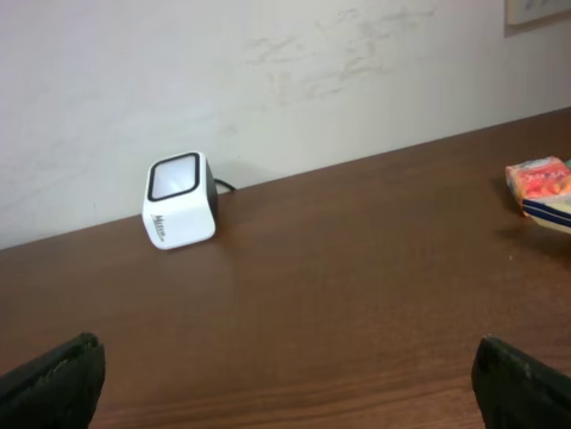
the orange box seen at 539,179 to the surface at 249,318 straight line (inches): 12.7
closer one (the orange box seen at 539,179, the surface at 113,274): orange box seen at 539,179
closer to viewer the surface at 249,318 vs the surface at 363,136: surface at 249,318
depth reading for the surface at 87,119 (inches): 23.0
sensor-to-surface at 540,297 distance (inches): 11.8
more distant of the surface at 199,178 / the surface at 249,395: surface at 199,178
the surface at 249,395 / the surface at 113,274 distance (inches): 11.6
